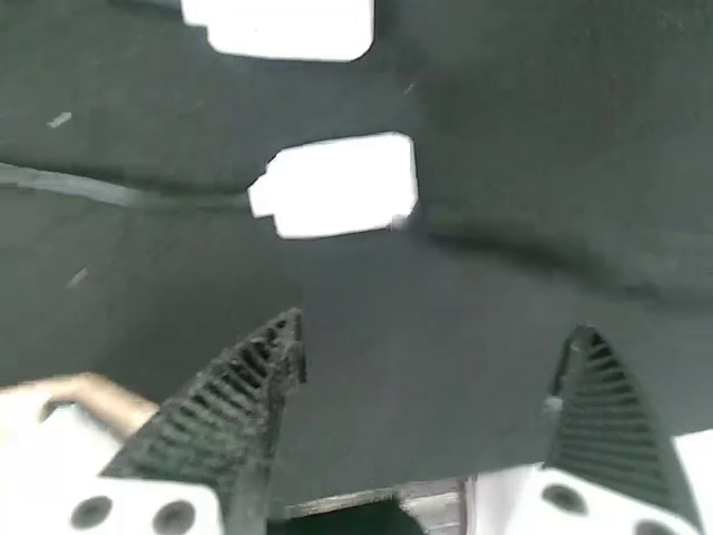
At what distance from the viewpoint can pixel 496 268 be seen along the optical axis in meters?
0.223

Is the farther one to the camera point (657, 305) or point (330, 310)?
point (657, 305)

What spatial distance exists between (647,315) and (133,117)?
242 millimetres

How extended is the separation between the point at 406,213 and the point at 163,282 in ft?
0.329

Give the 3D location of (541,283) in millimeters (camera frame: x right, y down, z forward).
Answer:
(87, 11, 229)

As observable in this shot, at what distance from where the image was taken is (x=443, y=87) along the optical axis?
0.194 meters

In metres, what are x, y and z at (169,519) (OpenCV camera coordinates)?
(-0.026, 0.038, 0.074)

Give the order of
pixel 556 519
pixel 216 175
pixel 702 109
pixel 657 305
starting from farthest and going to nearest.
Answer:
pixel 657 305 > pixel 702 109 > pixel 216 175 > pixel 556 519

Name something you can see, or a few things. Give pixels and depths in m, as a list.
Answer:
- white socket block (335, 184): 0.193 m

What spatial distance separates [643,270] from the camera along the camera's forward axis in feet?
0.776

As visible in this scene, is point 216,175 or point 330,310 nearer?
point 216,175

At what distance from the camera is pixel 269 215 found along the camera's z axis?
19.6cm

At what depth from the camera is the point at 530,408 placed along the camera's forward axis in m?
0.252

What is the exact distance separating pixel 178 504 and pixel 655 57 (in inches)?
9.04

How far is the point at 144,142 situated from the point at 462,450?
0.202 meters

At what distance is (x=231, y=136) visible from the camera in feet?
0.611

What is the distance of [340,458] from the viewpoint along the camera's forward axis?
242 millimetres

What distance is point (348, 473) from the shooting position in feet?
0.807
